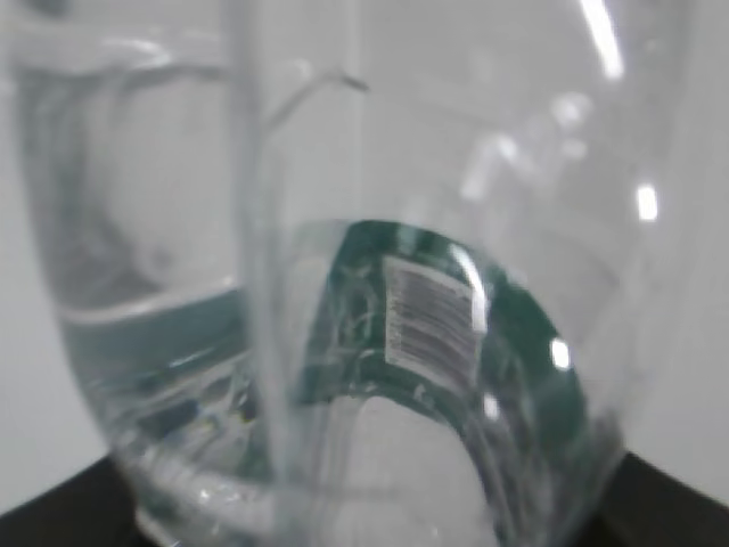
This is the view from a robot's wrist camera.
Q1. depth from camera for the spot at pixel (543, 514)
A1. 77 millimetres

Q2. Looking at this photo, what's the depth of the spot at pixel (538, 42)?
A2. 340 millimetres

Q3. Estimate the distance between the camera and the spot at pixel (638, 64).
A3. 337 millimetres

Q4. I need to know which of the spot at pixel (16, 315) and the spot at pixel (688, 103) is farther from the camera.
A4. the spot at pixel (688, 103)

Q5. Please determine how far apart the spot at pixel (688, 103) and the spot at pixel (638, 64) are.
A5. 37 millimetres

